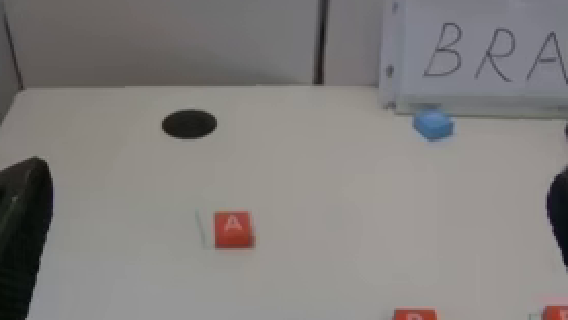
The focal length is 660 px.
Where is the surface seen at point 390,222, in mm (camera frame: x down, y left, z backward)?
(55, -91, -579)

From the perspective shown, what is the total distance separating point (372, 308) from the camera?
0.496 meters

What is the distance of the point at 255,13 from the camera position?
726 mm

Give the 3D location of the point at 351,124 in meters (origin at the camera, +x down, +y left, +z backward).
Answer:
(-0.037, -0.070, -0.708)

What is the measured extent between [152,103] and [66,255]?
0.804 ft

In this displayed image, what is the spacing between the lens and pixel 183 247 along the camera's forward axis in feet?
1.785

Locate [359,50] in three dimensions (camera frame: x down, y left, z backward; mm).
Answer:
(-120, -82, -749)

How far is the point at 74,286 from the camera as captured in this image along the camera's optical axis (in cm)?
50.3

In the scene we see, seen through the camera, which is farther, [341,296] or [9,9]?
[9,9]

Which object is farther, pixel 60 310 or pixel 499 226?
pixel 499 226

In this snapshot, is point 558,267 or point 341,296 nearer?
point 341,296

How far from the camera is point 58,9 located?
0.733 m

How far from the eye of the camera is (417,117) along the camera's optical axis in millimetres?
693

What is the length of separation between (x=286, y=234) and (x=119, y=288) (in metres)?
0.146

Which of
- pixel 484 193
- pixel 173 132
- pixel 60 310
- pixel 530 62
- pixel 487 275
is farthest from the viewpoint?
pixel 530 62

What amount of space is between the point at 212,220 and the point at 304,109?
206 mm

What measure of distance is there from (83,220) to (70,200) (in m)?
0.032

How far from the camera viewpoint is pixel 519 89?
2.388ft

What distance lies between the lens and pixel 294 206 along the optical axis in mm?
593

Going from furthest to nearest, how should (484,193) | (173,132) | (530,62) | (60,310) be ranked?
(530,62) > (173,132) > (484,193) > (60,310)

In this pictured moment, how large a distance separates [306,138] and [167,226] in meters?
0.189

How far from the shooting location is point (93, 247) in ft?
1.771

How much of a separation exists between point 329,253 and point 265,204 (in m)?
0.083
